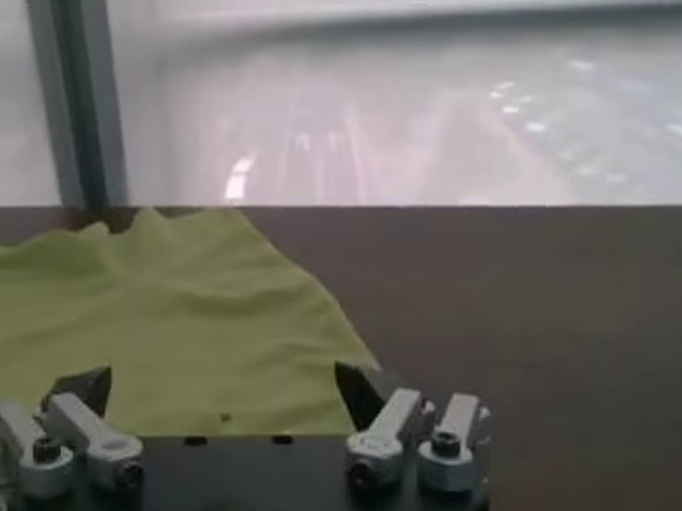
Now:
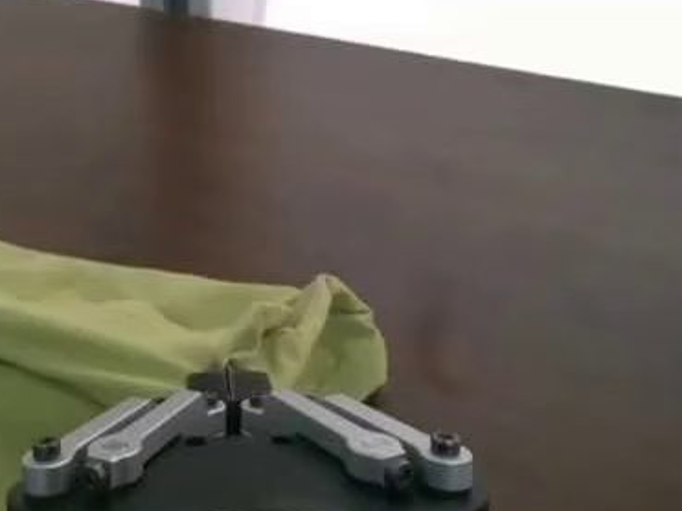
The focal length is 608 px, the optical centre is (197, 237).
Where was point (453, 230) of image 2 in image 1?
[367, 266]
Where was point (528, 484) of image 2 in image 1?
[493, 472]
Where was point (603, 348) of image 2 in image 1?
[526, 343]
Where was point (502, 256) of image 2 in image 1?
[416, 281]
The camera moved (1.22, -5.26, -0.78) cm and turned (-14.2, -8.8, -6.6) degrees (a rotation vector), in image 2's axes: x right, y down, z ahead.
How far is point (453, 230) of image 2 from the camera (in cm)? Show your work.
Same point in image 1: (367, 266)
Lens distortion: small
Corrected for the turn = (367, 266) rotated by (14.2, 8.8, 6.6) degrees = (481, 138)
Disparity in y = 138 - 230 = -92 px
Pixels from centre = 138 - 237 = -99 px
Depth = (focal length * move down - pixels from centre * move ahead) / disparity = (608 * (-5.26) - (-99) * (-0.78)) / (-92) = (-3198.08 - 77.22) / (-92) = -3275.3 / (-92) = 35.6 cm
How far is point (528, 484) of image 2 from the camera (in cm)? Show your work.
Same point in image 1: (493, 472)
Lens distortion: small
Corrected for the turn = (493, 472) rotated by (14.2, 8.8, 6.6) degrees = (570, 361)
Disparity in y = 361 - 484 = -123 px
Pixels from centre = 361 - 237 = 124 px
Depth = (focal length * move down - pixels from centre * move ahead) / disparity = (608 * (-5.26) - 124 * (-0.78)) / (-123) = (-3198.08 - (-96.72)) / (-123) = -3101.36 / (-123) = 25.2 cm
